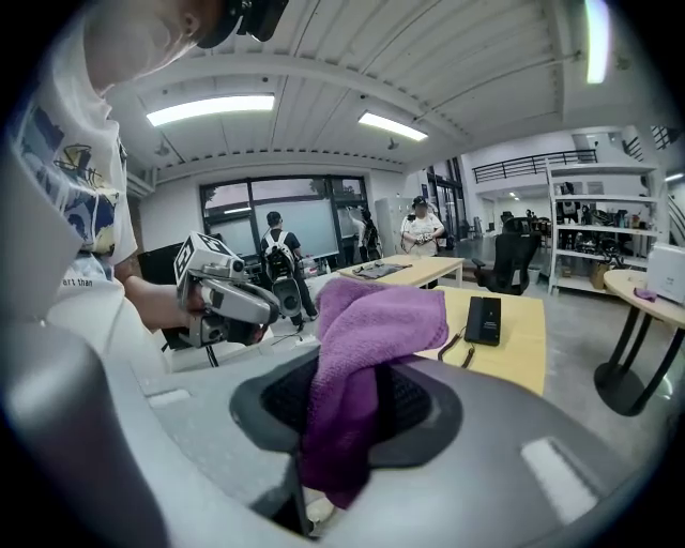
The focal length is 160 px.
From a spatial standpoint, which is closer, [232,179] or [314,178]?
[232,179]

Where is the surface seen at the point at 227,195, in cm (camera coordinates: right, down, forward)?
(-217.7, -139.9, 237.2)

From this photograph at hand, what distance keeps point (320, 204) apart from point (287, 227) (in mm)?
855

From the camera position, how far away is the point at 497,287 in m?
1.343

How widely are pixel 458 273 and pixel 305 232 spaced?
8.974 ft

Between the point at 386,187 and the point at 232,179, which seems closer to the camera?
the point at 232,179

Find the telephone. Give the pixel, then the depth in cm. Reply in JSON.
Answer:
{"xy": [484, 320], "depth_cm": 43.8}

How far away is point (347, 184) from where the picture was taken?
3487 mm

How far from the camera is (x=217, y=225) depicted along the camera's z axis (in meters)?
2.367

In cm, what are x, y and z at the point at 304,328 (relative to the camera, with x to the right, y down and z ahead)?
(-57.6, 72.0, 203.0)

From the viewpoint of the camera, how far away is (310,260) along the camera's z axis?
308.5cm

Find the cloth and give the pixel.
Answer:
(360, 370)

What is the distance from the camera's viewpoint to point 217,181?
2.207 m

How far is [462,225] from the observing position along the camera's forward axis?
579.5cm

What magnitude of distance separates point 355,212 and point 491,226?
8136mm

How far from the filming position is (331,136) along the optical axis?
86.81 inches

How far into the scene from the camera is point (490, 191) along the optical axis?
5.587 meters

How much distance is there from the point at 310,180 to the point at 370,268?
8.597ft

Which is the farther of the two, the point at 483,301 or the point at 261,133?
the point at 261,133
